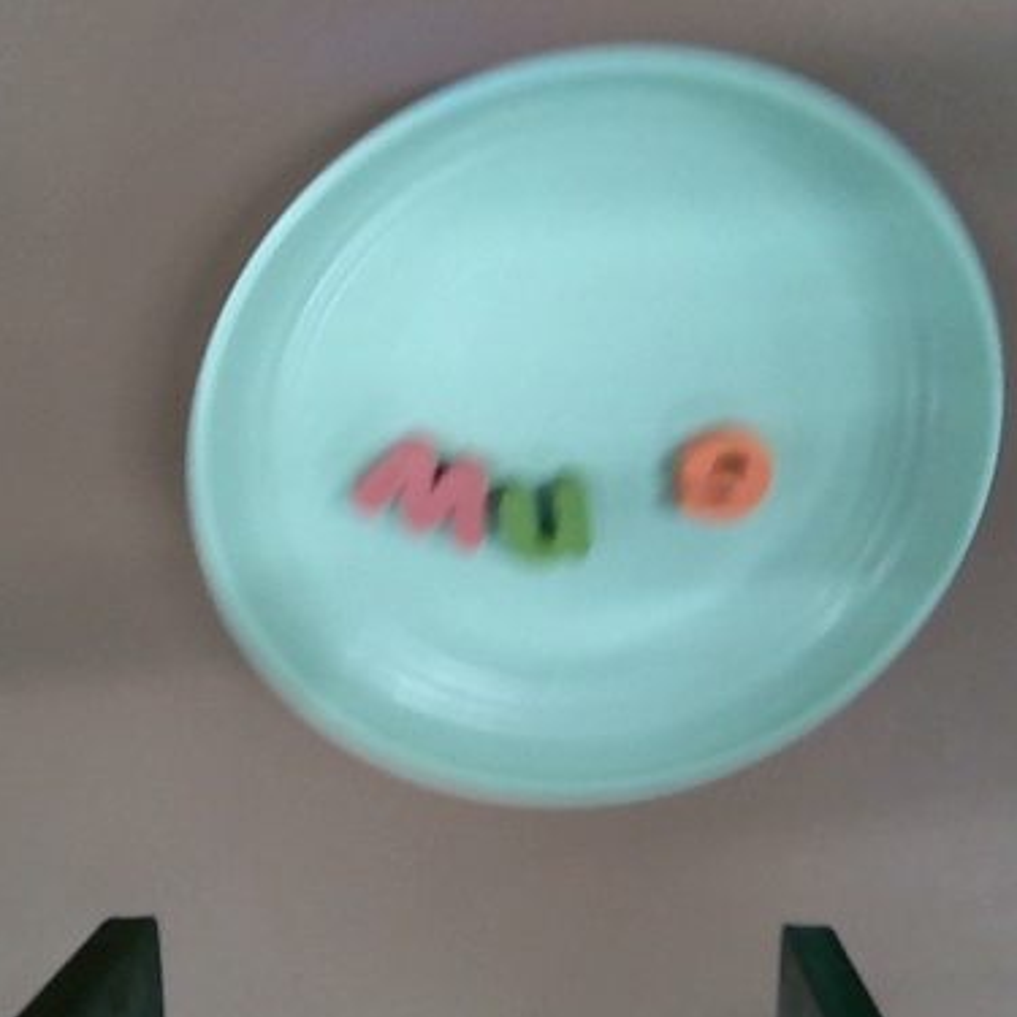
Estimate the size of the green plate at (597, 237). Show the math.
Physical size ≈ 19.5 cm
Opposite edges: (191, 425), (1002, 425)
Size in pixels = 1002 − 191 = 811 px
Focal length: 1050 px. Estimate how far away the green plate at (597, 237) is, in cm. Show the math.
Distance = focal length × physical size / size in pixels = 1050 × 19.5 / 811 = 25.2 cm
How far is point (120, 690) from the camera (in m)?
0.301
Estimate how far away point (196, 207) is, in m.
0.237
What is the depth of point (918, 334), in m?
0.260
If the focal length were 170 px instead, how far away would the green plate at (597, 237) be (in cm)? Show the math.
Distance = focal length × physical size / size in pixels = 170 × 19.5 / 811 = 4.1 cm
